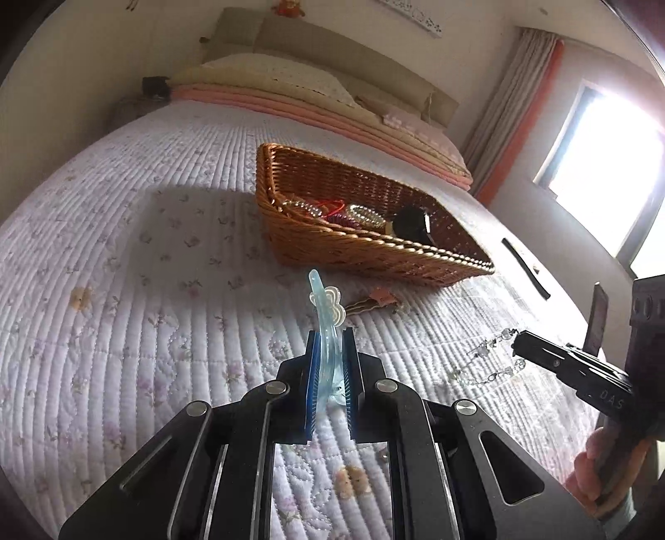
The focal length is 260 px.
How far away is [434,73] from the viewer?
1.439 m

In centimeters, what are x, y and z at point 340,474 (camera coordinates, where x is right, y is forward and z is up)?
(0.5, 10.7, -10.8)

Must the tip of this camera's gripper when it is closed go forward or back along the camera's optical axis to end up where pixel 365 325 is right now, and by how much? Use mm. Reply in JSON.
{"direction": "forward", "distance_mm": 72}

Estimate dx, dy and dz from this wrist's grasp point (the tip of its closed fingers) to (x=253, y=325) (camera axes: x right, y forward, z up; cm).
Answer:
(-5.1, 3.1, 0.1)

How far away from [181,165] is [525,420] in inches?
20.50

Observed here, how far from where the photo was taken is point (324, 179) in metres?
0.314

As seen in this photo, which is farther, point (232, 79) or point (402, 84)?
point (402, 84)

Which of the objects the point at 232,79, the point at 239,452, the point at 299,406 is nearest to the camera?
the point at 239,452

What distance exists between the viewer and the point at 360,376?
8.5 centimetres

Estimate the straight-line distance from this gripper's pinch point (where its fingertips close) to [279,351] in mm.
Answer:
43

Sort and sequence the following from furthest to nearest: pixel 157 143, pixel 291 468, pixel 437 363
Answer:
pixel 157 143 → pixel 437 363 → pixel 291 468

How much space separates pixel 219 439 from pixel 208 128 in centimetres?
59.7

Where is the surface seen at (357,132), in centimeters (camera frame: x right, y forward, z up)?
(11.6, 104.4, 65.4)

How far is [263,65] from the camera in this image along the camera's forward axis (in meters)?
0.791

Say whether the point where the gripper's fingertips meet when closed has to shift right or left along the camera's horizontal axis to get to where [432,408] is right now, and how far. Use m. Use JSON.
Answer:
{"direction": "right", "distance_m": 0.033}

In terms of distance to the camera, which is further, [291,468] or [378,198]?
[378,198]

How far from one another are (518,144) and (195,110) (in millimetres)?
2251

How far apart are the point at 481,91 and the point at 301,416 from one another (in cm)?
266.6

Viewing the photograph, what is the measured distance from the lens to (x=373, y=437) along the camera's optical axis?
0.070 meters

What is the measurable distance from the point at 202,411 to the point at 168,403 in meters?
0.064

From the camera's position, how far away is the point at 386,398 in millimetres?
72

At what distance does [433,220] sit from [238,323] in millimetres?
322

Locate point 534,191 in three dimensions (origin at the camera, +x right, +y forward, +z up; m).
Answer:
(1.604, 1.474, 0.661)

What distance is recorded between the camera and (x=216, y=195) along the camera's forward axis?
25.9 centimetres

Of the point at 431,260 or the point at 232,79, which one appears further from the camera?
the point at 232,79

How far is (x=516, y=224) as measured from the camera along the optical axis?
1639 millimetres

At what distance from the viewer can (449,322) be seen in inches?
9.94
